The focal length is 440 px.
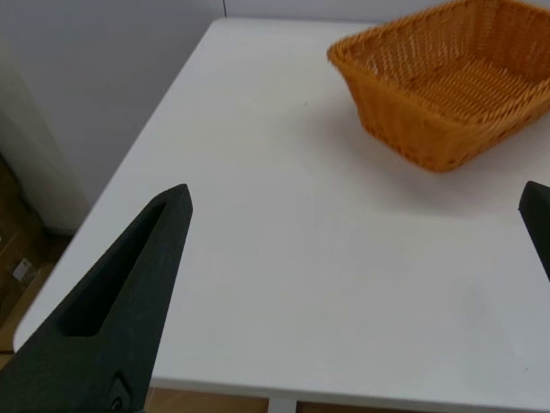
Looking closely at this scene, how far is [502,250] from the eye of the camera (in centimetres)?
35.6

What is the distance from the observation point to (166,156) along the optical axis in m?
0.472

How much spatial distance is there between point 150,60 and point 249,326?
0.624m

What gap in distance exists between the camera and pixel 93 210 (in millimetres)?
419

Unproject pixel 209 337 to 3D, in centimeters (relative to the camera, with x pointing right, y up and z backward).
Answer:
(-4.6, -9.4, -32.2)

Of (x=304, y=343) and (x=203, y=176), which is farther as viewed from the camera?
(x=203, y=176)

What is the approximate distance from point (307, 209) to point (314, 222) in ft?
0.057

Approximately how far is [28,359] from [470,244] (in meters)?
0.356

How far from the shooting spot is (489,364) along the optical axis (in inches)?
11.27

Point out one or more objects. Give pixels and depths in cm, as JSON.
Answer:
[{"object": "basket", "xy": [473, 81], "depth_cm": 54.5}]

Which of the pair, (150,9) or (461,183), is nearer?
(461,183)

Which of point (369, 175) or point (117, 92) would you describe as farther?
point (117, 92)

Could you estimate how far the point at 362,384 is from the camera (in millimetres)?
286

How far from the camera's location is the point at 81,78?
2.814ft

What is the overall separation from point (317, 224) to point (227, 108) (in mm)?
213

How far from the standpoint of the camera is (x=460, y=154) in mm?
398

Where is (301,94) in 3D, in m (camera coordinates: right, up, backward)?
(0.034, 0.137, -0.544)

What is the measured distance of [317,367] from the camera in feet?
0.976
